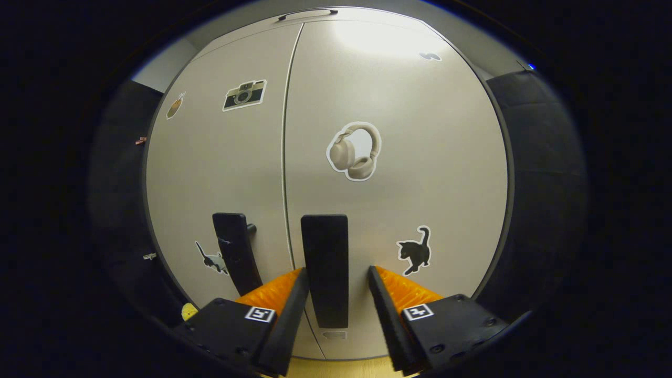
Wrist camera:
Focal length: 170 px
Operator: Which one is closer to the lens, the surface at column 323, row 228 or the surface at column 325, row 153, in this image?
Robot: the surface at column 323, row 228
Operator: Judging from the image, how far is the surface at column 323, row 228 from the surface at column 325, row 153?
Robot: 6.7 centimetres
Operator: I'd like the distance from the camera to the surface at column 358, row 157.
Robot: 13.1 centimetres
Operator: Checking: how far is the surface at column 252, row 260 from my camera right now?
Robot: 10.8 centimetres
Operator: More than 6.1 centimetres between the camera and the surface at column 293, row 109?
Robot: yes
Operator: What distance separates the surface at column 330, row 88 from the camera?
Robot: 12.4 centimetres
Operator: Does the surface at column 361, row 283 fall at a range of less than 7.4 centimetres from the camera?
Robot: no
